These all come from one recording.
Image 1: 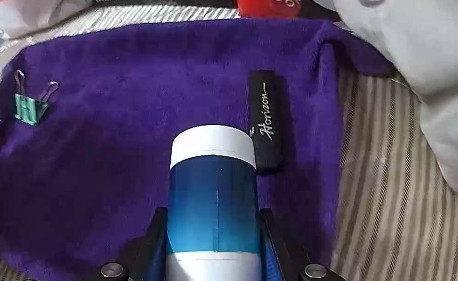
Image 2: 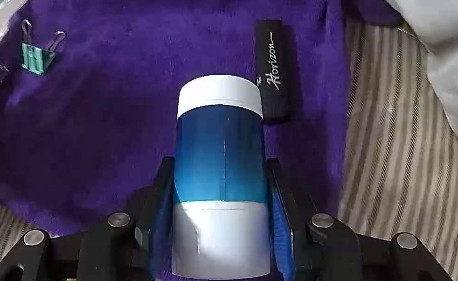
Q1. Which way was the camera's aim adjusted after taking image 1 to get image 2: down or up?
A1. down

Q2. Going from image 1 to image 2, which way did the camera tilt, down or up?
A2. down

